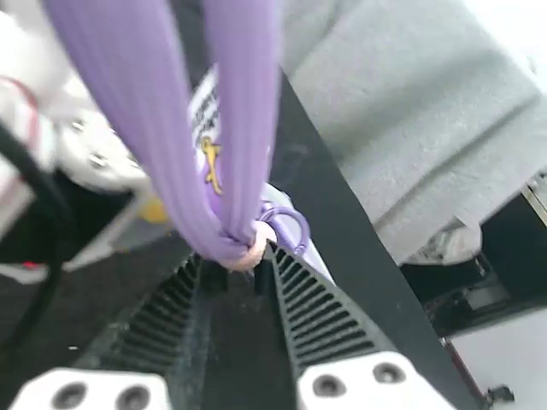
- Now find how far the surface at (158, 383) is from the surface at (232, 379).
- about 0.21 m
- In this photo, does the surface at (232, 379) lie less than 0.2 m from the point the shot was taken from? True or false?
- false
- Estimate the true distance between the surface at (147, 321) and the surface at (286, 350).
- about 0.03 m
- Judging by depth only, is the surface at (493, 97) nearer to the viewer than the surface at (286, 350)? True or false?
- false
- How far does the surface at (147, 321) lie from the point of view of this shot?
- about 0.09 m
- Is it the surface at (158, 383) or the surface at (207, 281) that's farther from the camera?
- the surface at (207, 281)
